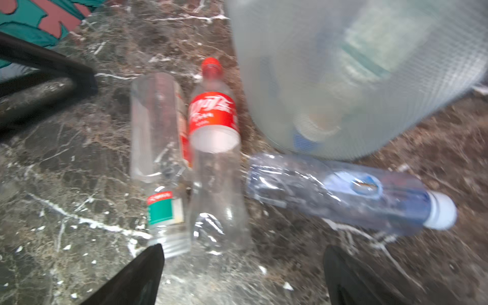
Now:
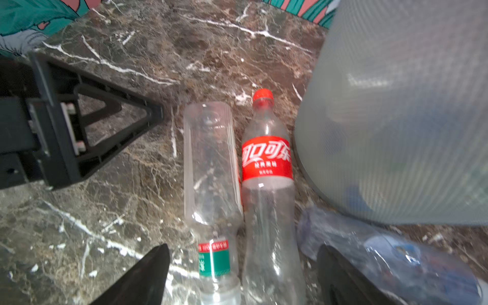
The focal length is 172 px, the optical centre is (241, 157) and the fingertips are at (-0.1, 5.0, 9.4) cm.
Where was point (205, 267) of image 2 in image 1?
[151, 217]
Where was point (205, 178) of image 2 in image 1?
[147, 139]
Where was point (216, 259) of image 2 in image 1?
[160, 208]
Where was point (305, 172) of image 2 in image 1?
[258, 130]
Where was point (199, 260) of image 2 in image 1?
[148, 213]
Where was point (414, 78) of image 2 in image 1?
out of view
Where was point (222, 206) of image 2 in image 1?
[162, 158]
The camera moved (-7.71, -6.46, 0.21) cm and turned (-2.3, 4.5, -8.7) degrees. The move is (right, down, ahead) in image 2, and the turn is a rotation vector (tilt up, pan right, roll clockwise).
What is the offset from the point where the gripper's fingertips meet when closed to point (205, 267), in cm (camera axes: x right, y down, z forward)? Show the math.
Match in image 1: (151, 217)
Lens distortion: small
Without the rotation = (151, 217) rotated by (2.3, -4.5, 8.7) degrees = (126, 196)
Parallax in x = 126 - 205 = -79 px
Pixels from centre = 126 - 241 = -115 px
Depth = (focal length * move right - pixels from centre * move ahead) / parallax = (172 * (-7.71) - (-115) * 0.21) / (-79) = (-1326.12 - (-24.15)) / (-79) = -1301.97 / (-79) = 16.5 cm
Right of the camera ~ -3.5 cm
Down from the camera ~ 9.9 cm
From the fingertips = (right, down, depth) - fingertips = (-3.5, 9.9, 16.5) - (-0.1, 5.0, 9.4) = (-3.4, 4.9, 7.1) cm
Between the fingers? no
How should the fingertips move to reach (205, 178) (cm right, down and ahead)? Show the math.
Match in image 1: (147, 139)
Lens distortion: small
Without the rotation = (147, 139) rotated by (2.3, -4.5, 8.7) degrees = (133, 115)
Parallax in x = 133 - 205 = -72 px
Pixels from centre = 133 - 241 = -108 px
Depth = (focal length * move right - pixels from centre * move ahead) / parallax = (172 * (-7.71) - (-108) * 0.21) / (-72) = (-1326.12 - (-22.68)) / (-72) = -1303.44 / (-72) = 18.1 cm
Right of the camera ~ -3.9 cm
Down from the camera ~ 2.1 cm
From the fingertips = (right, down, depth) - fingertips = (-3.9, 2.1, 18.1) - (-0.1, 5.0, 9.4) = (-3.8, -2.9, 8.7) cm
Between the fingers? no
